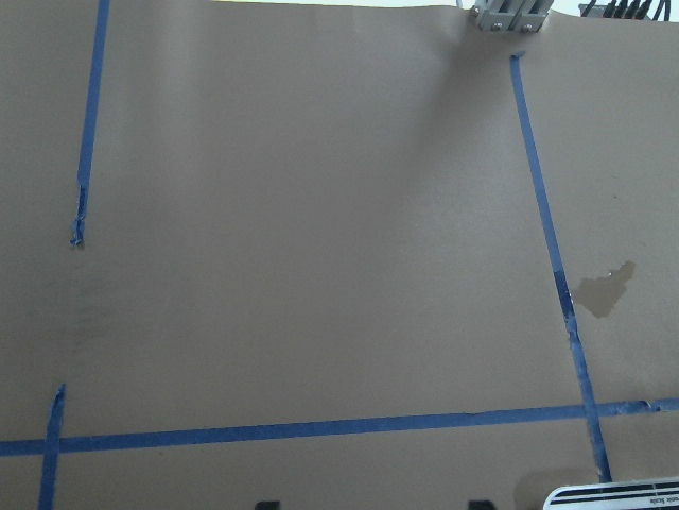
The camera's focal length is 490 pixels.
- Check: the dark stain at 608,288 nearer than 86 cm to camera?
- yep
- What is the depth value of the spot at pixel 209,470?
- about 34.6 cm
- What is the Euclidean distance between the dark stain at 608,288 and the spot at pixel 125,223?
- about 41.0 cm
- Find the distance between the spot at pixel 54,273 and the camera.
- about 37.9 cm
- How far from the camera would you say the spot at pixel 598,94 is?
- about 49.7 cm
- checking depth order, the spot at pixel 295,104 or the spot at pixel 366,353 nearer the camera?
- the spot at pixel 366,353
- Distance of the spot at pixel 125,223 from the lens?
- about 39.8 cm
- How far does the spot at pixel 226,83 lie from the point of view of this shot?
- about 45.2 cm
